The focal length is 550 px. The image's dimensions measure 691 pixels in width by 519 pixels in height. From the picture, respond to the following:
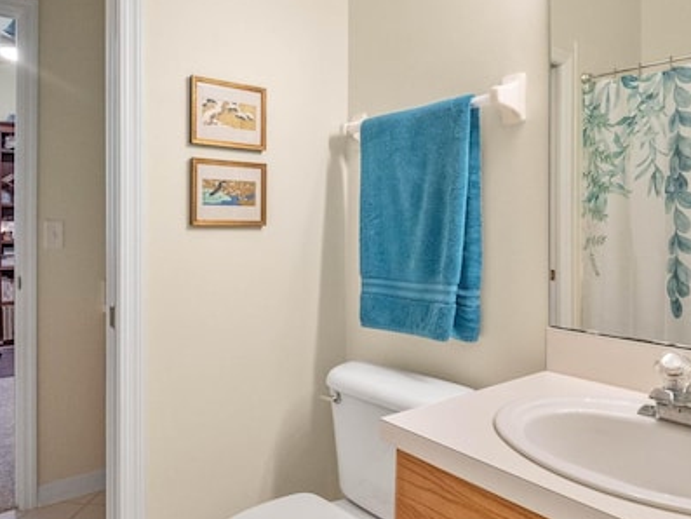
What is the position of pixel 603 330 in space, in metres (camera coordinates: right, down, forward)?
(0.58, 0.16, 1.24)

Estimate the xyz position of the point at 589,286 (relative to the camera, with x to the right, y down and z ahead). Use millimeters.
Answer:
(560, 61, 1266)

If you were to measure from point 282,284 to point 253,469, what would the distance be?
58 centimetres

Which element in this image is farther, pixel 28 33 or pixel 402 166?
pixel 28 33

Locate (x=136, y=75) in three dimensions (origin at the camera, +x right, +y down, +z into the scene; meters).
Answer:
(-0.55, -0.48, 1.43)

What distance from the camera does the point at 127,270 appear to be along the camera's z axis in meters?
1.45

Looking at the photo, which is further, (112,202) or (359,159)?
(359,159)

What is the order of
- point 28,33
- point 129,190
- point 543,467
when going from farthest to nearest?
point 28,33, point 129,190, point 543,467

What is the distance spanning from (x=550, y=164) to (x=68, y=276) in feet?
6.72

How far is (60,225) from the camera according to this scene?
2.37 metres

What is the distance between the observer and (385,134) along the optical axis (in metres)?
1.62

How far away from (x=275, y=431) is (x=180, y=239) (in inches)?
27.6

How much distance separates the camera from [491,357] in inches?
57.7

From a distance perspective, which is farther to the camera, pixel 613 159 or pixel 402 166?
pixel 402 166

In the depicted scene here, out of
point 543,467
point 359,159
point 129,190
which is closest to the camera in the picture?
point 543,467

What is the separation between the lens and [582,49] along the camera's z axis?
4.10 feet

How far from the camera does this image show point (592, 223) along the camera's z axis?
4.13 feet

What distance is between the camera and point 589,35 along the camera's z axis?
1238mm

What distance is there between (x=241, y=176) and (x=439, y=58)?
0.68m

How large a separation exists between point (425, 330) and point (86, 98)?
186 cm

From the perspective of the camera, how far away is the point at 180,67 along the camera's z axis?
1526 mm

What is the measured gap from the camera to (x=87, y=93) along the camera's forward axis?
2.41 m

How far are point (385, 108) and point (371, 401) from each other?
901 mm
